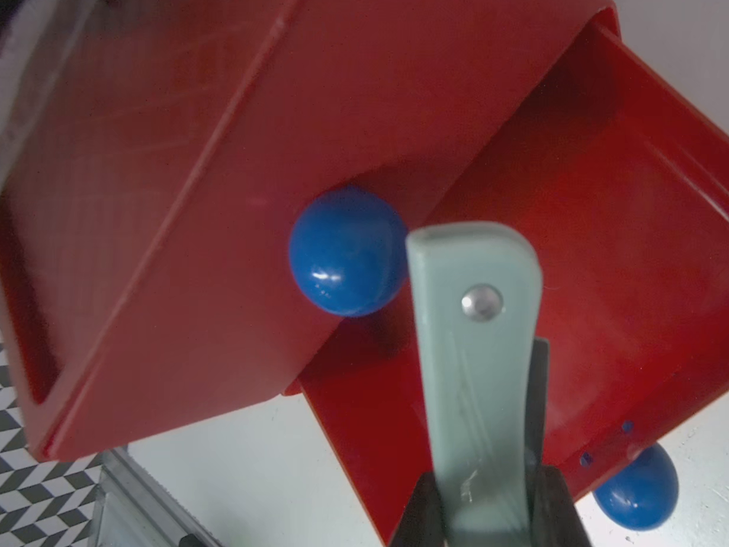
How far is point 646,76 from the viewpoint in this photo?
119mm

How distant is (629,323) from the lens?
0.567 ft

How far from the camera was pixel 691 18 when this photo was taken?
0.20 m

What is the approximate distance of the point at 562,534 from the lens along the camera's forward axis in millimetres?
65

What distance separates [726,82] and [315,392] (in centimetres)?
27.8

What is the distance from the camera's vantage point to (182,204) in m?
0.10

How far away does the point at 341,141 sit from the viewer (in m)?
0.10

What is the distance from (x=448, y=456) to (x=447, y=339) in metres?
0.02

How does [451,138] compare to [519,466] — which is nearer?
[519,466]

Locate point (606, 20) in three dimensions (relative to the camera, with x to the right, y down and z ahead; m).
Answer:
(0.084, -0.083, 0.122)

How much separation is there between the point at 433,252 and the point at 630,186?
0.16m

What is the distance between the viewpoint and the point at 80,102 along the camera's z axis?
12.9cm

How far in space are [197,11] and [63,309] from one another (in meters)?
0.08

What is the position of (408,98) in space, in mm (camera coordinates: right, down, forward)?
(12, -42, 101)

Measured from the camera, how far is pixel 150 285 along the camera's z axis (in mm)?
106

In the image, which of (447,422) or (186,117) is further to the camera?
(186,117)

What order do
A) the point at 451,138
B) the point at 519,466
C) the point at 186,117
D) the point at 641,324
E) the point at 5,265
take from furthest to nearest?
the point at 641,324
the point at 5,265
the point at 451,138
the point at 186,117
the point at 519,466

